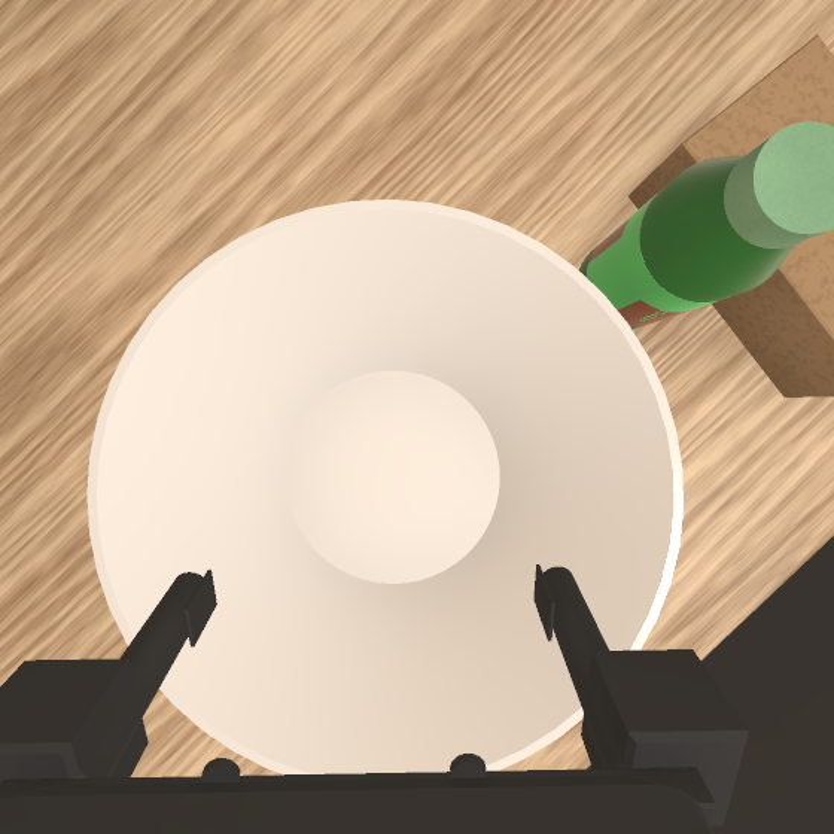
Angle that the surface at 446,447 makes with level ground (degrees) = 0
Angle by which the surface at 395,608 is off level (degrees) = 46
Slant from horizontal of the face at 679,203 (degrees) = 67
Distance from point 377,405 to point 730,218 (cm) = 16.3
